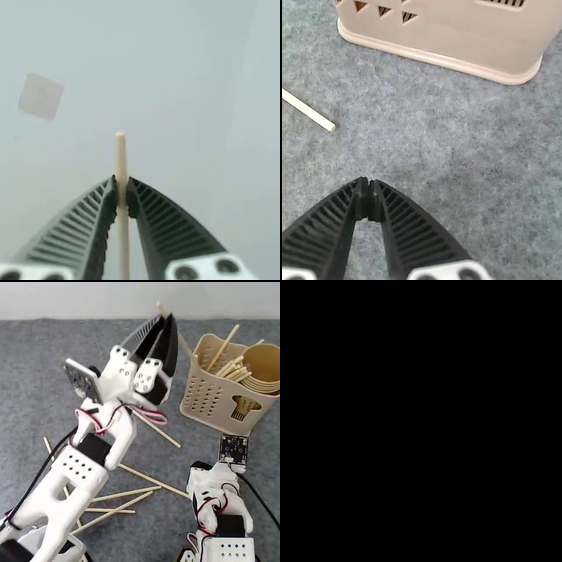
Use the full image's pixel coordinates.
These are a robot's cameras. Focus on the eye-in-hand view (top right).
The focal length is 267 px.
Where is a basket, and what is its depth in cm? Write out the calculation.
Location: (443, 32)
Endpoints: (352, 42), (549, 42)
Size in the image = 549 - 352 = 197 px
Physical size: about 12.7 cm
Distance from the camera = focal length * physical size / size in the image = 267 * 12.7 / 197 = 17.2 cm
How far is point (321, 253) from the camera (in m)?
0.081
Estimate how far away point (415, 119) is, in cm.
17.4
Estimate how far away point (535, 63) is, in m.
0.165
